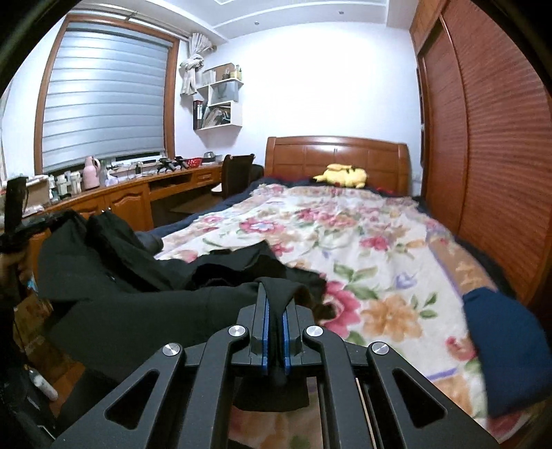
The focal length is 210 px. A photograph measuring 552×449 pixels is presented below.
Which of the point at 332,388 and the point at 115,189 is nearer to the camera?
the point at 332,388

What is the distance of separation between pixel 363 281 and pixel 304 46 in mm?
2434

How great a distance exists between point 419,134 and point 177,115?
2613mm

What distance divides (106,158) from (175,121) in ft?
3.20

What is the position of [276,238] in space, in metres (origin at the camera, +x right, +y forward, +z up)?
(0.007, 0.731, -0.025)

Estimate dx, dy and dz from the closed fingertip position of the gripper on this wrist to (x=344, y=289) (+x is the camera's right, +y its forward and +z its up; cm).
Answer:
(15.0, 30.8, -9.0)

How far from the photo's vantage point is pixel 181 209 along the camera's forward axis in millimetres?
1613

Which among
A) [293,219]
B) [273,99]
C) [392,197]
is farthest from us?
[273,99]

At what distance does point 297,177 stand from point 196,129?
1403 mm

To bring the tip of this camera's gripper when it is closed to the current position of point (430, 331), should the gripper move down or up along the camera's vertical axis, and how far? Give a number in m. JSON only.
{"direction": "down", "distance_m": 0.141}

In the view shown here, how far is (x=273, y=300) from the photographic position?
105 millimetres

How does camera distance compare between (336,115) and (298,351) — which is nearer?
(298,351)

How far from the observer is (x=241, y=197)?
1417mm

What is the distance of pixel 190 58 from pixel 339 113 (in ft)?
6.45

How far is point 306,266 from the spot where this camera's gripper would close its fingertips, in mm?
429

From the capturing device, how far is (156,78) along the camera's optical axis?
1803 mm

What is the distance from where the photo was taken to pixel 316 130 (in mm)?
1906

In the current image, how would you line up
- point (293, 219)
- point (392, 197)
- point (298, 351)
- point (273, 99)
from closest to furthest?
point (298, 351), point (293, 219), point (392, 197), point (273, 99)

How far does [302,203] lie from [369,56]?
177.1cm

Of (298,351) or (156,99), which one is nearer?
(298,351)

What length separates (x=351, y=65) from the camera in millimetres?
1582

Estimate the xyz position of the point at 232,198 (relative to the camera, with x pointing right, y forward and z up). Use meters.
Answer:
(-0.269, 1.380, 0.208)

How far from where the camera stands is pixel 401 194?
63.72 inches

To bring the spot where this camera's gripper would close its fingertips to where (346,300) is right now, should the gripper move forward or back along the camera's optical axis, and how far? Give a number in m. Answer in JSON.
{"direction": "forward", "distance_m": 0.270}

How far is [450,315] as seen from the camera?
0.30 m

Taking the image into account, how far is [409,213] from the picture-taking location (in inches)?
34.63

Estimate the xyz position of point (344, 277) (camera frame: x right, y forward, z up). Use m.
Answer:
(0.164, 0.482, -0.109)
